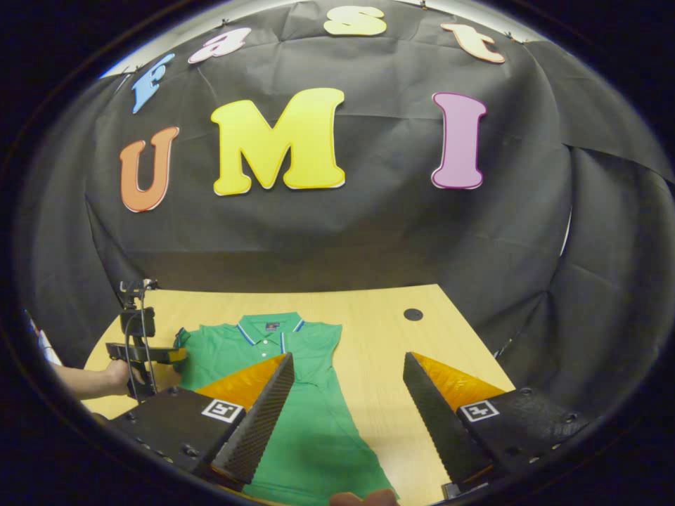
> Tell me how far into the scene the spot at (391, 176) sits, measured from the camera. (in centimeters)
Looks like 50.6 centimeters.
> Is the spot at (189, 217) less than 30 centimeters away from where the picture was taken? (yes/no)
no
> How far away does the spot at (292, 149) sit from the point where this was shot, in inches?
18.9 inches or so.
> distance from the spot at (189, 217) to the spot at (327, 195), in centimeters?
It's about 40.7 centimeters.
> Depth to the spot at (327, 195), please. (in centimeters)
Approximately 53.2 centimeters.
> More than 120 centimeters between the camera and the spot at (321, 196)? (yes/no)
no
